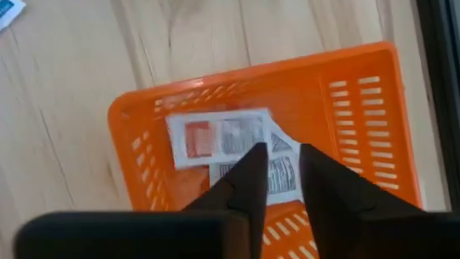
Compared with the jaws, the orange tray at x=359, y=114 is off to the right.
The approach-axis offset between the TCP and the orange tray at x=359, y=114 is 88 millimetres.
